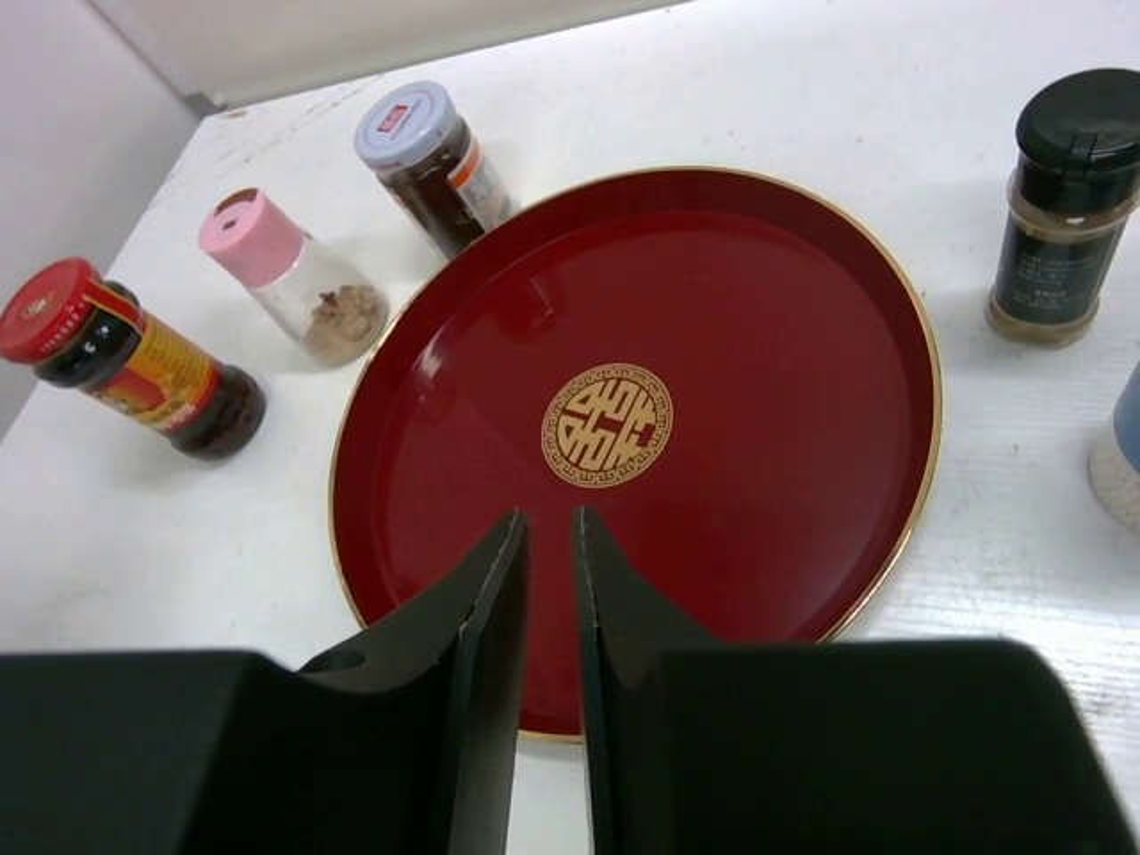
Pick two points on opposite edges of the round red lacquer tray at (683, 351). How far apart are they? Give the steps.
Real size ≈ 29.5 cm
Opposite edges: (337, 552), (927, 325)
Size in pixels = √((927 - 337)² + (552 - 325)²) = 632 px
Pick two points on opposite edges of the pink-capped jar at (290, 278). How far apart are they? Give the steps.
Real size ≈ 5.0 cm
Opposite edges: (264, 305), (323, 246)
Size in pixels = √((323 - 264)² + (305 - 246)²) = 83 px
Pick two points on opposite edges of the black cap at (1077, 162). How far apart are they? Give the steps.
Real size ≈ 4.4 cm
Opposite edges: (1077, 73), (1077, 212)
Size in pixels = 212 - 73 = 139 px
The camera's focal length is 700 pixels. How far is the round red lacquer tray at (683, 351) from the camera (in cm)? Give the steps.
Depth = focal length · real size / size in pixels = 700 · 29.5 / 632 = 32.7 cm
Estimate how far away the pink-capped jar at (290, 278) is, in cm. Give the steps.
Depth = focal length · real size / size in pixels = 700 · 5.0 / 83 = 42.2 cm
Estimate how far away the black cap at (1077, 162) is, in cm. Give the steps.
Depth = focal length · real size / size in pixels = 700 · 4.4 / 139 = 22.2 cm
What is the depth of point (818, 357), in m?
0.326
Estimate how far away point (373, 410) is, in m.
0.405
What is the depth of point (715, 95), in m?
0.443
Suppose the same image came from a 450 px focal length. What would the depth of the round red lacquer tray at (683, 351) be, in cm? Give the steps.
Depth = focal length · real size / size in pixels = 450 · 29.5 / 632 = 21.0 cm
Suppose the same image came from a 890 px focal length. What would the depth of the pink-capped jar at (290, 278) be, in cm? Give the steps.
Depth = focal length · real size / size in pixels = 890 · 5.0 / 83 = 53.6 cm
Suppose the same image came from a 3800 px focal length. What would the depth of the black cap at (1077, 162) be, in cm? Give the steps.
Depth = focal length · real size / size in pixels = 3800 · 4.4 / 139 = 120.3 cm
